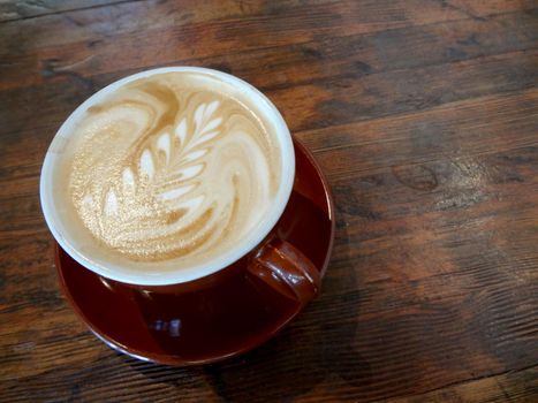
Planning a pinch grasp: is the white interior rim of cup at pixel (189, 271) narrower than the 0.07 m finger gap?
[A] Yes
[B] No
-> [B]
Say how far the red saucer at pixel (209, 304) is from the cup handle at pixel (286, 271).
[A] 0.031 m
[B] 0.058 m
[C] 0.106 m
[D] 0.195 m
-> [B]
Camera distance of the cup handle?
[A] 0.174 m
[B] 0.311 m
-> [B]
